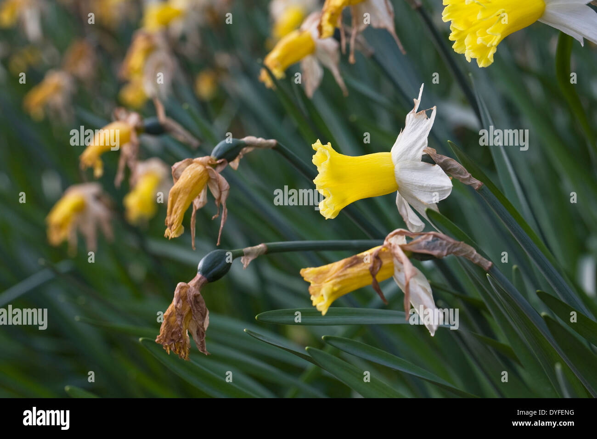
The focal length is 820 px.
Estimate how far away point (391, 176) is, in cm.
32.3
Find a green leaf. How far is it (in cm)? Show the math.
Location: (390, 362)
Endpoints: (324, 335), (477, 396)
Size in pixels = sqrt((477 - 324)^2 + (396 - 335)^2) = 165 px
Actual size: about 6.9 cm
Distance from the camera = focal length * actual size / size in pixels = 820 * 6.9 / 165 = 34.3 cm
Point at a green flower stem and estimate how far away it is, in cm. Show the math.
Location: (314, 245)
Endpoints: (232, 250), (382, 242)
Size in pixels = sqrt((382 - 232)^2 + (250 - 242)^2) = 150 px
Actual size: about 6.2 cm
Distance from the camera = focal length * actual size / size in pixels = 820 * 6.2 / 150 = 33.9 cm
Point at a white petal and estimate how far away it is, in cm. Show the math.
Location: (413, 134)
Endpoints: (395, 164), (422, 85)
Size in pixels = sqrt((422 - 395)^2 + (164 - 85)^2) = 83 px
Actual size: about 3.2 cm
Distance from the camera = focal length * actual size / size in pixels = 820 * 3.2 / 83 = 31.6 cm
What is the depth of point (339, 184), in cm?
32.7
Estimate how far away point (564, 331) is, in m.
0.311
